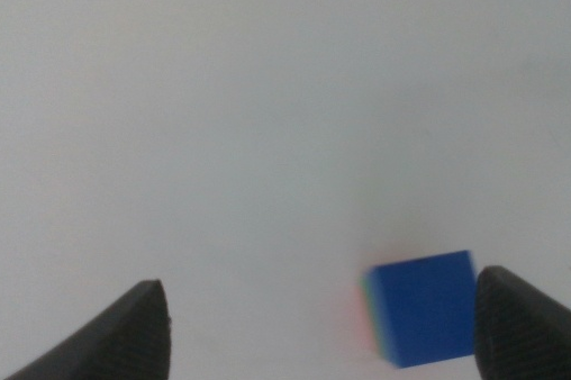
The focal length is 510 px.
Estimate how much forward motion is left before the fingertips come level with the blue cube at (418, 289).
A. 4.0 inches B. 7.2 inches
B. 7.2 inches

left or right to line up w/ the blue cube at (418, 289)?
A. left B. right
B. right

